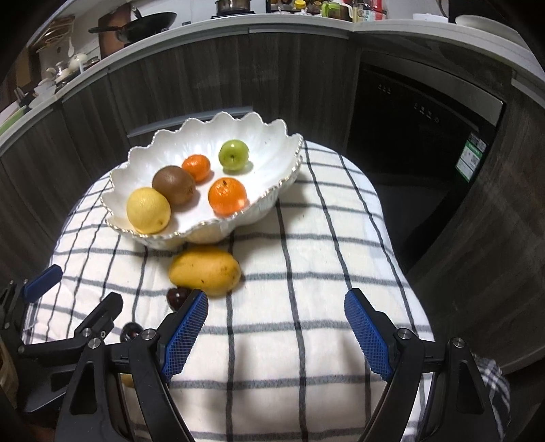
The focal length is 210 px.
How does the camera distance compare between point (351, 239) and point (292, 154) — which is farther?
point (292, 154)

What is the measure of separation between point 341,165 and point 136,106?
856mm

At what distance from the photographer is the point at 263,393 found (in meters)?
0.139

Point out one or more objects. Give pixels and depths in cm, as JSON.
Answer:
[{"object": "built-in appliance", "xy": [419, 129], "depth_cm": 36.5}, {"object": "yellow mango", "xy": [205, 270], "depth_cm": 18.0}, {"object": "white scalloped bowl", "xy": [273, 146], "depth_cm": 31.3}, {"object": "dark plum", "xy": [177, 296], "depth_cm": 17.6}, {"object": "checked cloth", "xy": [307, 357], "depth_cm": 15.9}]

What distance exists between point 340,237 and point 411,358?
0.191 m

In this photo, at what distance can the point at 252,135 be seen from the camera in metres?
0.331

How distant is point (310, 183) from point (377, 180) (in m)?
0.453

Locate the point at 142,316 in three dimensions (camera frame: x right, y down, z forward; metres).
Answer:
(-0.142, 0.088, 0.179)

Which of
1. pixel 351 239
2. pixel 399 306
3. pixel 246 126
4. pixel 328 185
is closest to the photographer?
pixel 399 306

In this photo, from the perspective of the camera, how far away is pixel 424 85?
0.945 ft

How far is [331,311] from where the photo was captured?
7.30 inches

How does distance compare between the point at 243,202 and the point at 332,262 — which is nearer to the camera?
the point at 332,262

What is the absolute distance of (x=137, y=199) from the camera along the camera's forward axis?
0.201 m

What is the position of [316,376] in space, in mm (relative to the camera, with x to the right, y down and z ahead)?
(35, 121, 147)

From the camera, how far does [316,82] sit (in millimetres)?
635

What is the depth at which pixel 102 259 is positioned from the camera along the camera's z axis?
0.222 m

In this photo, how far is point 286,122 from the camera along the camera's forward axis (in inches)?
30.46

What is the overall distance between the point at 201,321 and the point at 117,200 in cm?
23.6
